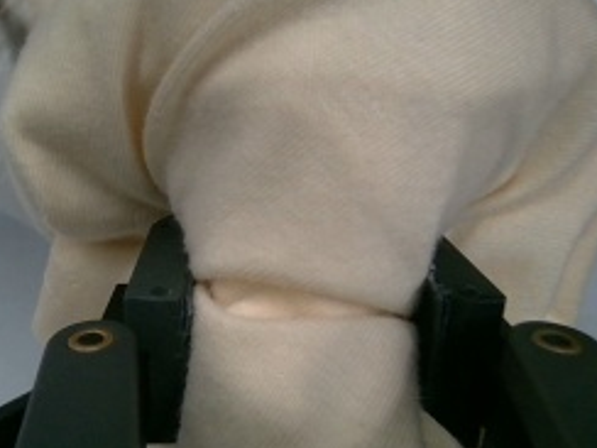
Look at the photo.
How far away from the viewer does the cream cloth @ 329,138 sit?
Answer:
Looks like 3.0 inches.
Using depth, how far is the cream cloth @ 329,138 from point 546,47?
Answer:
Just about 1.6 inches.
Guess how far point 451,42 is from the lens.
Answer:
I'd estimate 3.1 inches.
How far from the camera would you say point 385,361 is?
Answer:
It's 3.1 inches away.
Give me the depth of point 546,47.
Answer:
Depth: 3.5 inches.
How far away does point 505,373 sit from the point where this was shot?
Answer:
3.0 inches or so.
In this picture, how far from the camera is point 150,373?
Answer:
Somewhere near 3.0 inches.
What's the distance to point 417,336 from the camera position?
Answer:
The depth is 3.3 inches.
